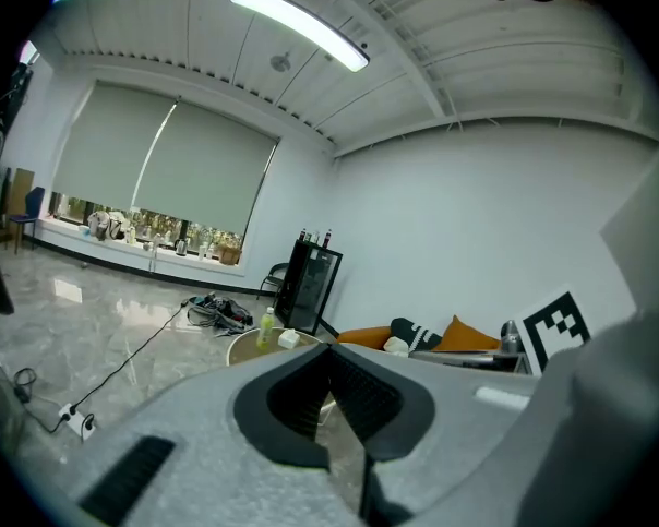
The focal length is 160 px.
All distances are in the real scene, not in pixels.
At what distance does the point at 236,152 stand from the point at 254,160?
0.317 metres

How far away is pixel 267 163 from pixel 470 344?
3.251 metres

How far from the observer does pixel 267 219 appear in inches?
95.55

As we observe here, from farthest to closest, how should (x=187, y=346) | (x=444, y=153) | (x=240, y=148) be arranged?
(x=240, y=148) → (x=444, y=153) → (x=187, y=346)

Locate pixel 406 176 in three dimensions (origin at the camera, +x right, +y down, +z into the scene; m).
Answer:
(0.898, -1.019, 1.695)

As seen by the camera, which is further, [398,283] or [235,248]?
[235,248]

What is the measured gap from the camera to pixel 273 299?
2581 mm

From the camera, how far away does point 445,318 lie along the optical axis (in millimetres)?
1141

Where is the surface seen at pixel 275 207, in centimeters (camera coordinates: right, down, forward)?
(-85.1, -88.1, 245.6)

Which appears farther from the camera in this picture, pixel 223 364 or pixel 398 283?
pixel 398 283

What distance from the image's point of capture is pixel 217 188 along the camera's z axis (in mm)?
2002

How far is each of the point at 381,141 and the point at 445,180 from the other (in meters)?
1.339

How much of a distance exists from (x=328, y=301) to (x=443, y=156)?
2251mm

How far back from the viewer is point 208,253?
84.74 inches

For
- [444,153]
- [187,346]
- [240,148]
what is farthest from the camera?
[240,148]

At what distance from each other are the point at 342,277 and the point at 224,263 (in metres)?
1.759

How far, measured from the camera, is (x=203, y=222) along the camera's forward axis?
6.579ft

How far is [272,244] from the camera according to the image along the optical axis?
2.540m

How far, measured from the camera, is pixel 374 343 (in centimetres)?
119.7

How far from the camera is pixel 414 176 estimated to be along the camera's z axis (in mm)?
1613

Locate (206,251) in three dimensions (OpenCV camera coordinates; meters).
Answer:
(-1.845, -0.181, 2.139)

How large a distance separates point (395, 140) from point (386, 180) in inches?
27.28
